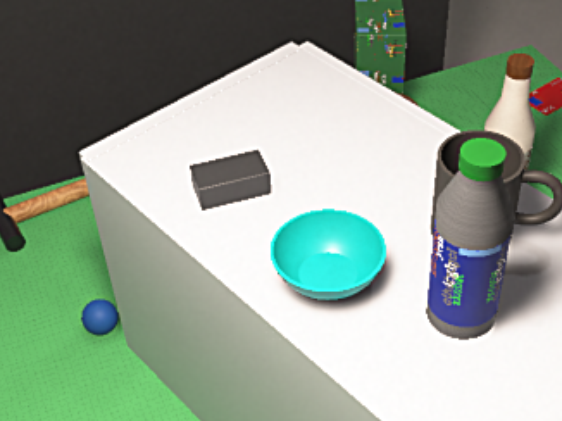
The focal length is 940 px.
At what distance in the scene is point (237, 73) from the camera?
1.00 m

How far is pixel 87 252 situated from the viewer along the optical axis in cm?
121.4

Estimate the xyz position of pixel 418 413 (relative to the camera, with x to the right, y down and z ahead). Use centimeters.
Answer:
(9.9, 14.6, 67.5)

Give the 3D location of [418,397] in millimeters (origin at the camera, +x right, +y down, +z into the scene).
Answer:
(100, 137, 685)

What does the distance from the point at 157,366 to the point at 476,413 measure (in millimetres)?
463

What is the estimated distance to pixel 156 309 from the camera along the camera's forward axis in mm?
949

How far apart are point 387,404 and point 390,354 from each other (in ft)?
0.15

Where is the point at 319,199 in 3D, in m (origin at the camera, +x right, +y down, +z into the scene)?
(0.035, -0.010, 0.848)

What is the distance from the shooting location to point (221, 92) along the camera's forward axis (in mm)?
974

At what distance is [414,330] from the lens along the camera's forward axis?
73.1cm

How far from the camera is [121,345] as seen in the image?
3.601ft

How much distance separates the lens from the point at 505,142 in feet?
2.54

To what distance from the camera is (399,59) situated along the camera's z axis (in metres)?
1.27

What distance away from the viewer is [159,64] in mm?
1585
